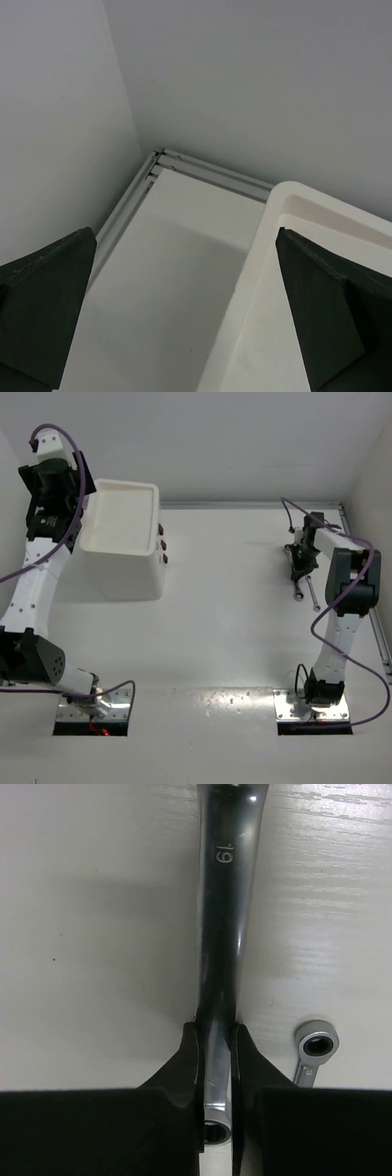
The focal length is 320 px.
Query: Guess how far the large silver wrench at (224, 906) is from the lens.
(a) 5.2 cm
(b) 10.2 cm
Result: (b) 10.2 cm
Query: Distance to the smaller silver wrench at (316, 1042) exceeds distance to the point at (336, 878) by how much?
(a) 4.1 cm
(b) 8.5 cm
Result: (a) 4.1 cm
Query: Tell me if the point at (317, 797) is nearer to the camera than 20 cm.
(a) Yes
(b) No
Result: (a) Yes
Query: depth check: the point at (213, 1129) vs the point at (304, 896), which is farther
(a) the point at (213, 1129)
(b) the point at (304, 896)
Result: (a) the point at (213, 1129)
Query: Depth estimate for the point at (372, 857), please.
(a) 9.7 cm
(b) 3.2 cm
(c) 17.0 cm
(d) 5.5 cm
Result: (a) 9.7 cm
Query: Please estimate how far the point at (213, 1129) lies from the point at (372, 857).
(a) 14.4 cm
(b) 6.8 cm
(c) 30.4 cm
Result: (a) 14.4 cm
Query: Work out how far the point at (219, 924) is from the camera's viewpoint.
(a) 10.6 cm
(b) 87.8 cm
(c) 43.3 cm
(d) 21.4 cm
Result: (a) 10.6 cm
